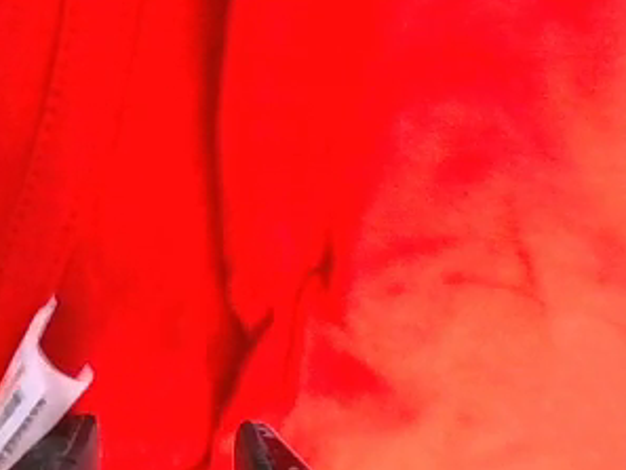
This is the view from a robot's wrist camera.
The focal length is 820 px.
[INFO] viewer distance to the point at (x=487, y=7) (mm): 152
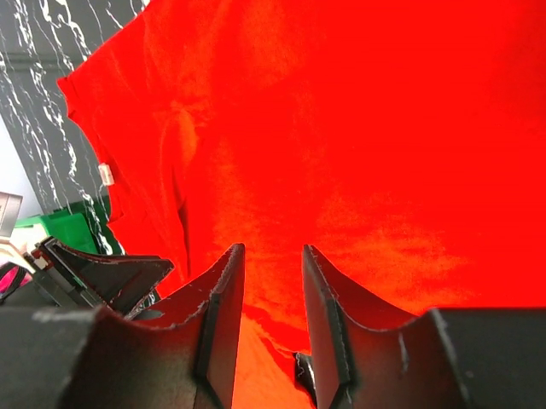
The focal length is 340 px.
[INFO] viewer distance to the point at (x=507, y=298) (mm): 193
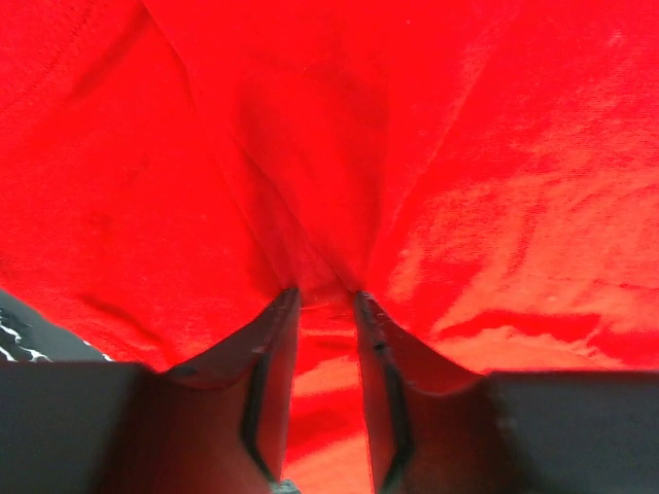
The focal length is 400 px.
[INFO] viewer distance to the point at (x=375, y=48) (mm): 106
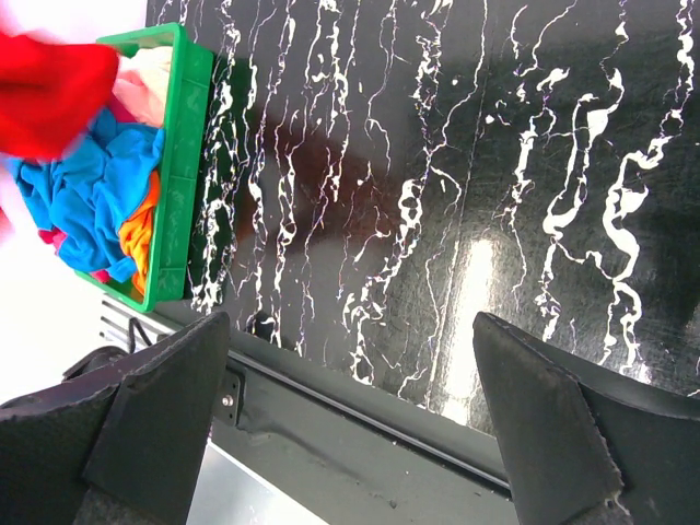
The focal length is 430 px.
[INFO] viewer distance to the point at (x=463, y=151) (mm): 363
